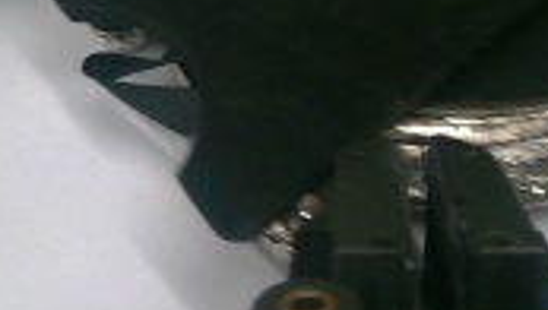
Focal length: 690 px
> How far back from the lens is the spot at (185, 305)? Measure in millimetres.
111 mm.
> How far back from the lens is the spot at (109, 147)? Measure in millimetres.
129 mm.
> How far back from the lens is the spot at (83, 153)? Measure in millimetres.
129 mm.
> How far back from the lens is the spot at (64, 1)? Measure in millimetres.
109 mm.
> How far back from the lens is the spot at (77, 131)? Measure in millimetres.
132 mm.
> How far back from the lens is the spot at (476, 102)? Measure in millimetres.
100 mm.
